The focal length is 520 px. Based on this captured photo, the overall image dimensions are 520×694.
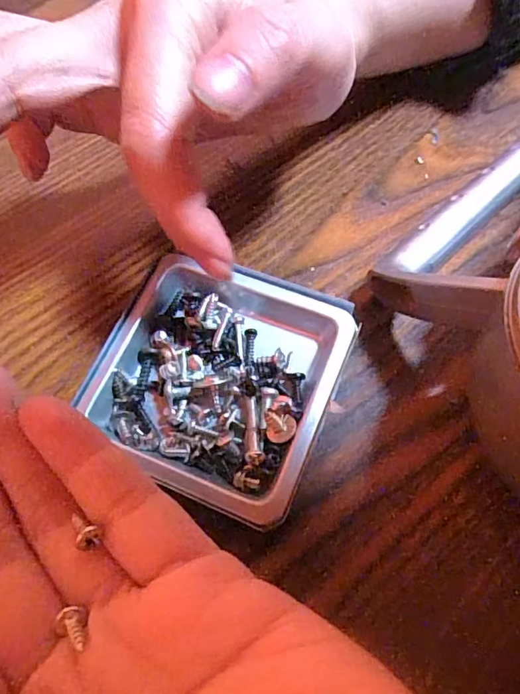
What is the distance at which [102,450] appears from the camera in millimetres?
112

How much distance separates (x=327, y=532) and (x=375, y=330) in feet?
0.228

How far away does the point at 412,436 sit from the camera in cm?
15.9

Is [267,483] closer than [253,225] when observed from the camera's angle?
Yes

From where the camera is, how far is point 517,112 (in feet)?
0.767

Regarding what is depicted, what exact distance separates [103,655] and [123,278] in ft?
0.415

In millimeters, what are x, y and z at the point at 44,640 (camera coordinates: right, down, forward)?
(-42, 57, 101)

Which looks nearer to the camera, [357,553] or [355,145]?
[357,553]

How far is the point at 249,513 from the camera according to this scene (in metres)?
0.140

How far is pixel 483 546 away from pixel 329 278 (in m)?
0.099

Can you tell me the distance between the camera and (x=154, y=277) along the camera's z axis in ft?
0.563

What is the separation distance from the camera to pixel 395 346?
6.89 inches

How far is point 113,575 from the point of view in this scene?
10.6 centimetres

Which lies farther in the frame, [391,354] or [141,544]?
[391,354]

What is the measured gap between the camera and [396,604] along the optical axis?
0.135 m

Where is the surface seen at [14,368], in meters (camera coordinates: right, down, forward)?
(-0.082, 0.007, 0.172)

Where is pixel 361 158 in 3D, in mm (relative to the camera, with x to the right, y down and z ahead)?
(43, -80, 220)

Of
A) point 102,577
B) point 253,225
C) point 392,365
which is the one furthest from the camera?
point 253,225

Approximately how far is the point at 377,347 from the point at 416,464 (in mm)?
41

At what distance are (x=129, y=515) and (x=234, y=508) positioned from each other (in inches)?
1.56

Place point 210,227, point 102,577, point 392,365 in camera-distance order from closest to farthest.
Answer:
point 102,577
point 210,227
point 392,365

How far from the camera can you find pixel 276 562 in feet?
0.462

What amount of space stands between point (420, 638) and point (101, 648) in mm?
80
